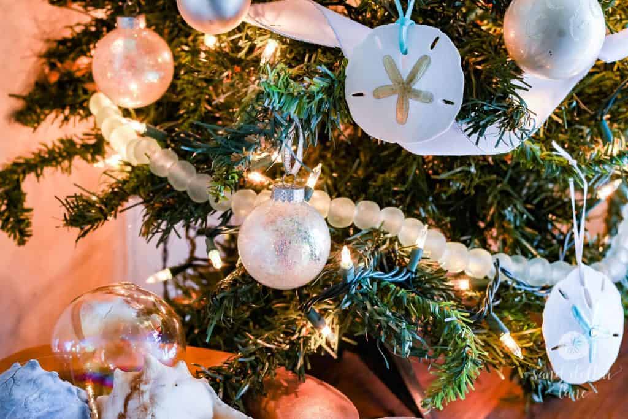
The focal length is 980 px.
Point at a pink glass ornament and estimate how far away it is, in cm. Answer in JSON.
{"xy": [132, 64], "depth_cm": 69.8}
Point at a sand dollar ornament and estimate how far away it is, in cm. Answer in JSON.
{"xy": [582, 326], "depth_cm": 62.0}
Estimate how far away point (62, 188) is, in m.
0.847
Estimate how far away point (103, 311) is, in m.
0.607
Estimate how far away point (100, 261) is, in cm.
92.3
